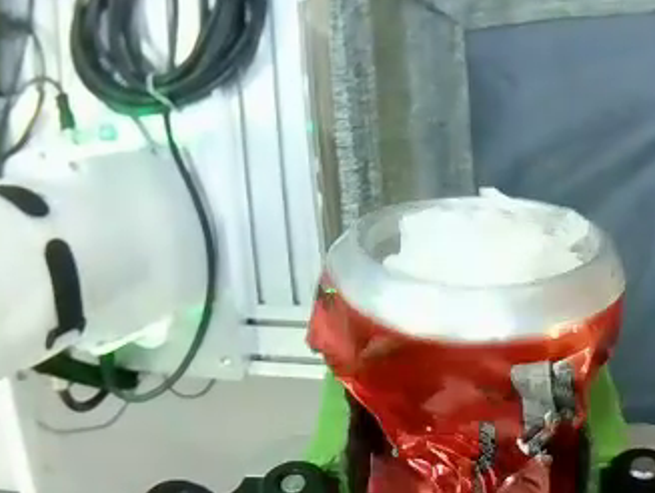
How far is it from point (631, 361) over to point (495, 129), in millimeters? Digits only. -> 126
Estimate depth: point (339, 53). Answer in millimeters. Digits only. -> 261
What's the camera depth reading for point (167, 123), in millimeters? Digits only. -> 532
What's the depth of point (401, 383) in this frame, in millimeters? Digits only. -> 120
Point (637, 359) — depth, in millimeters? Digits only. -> 313
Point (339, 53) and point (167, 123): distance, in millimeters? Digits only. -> 298
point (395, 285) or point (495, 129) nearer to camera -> point (395, 285)
